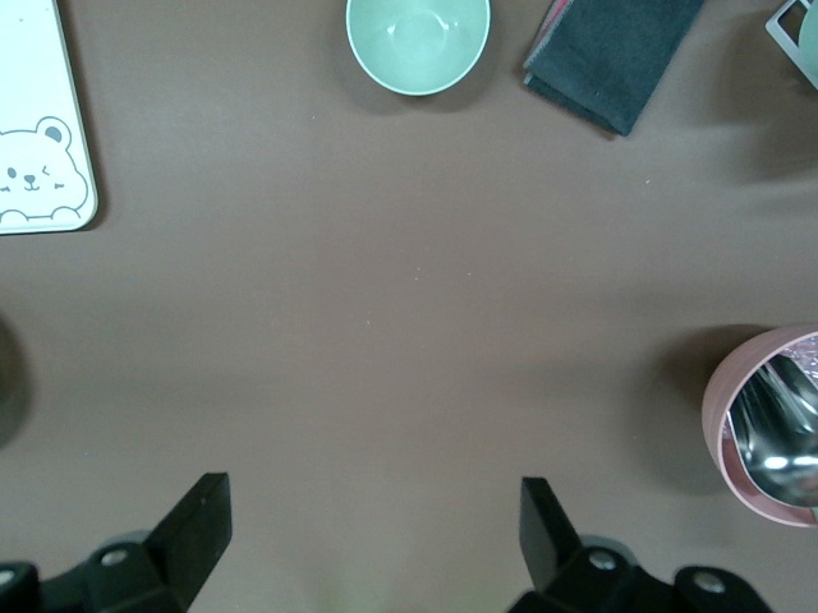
Measure how far the pink bowl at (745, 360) is from the gripper's fingertips. I need it in cm. Round it. Write numbers in words. -> forty-two centimetres
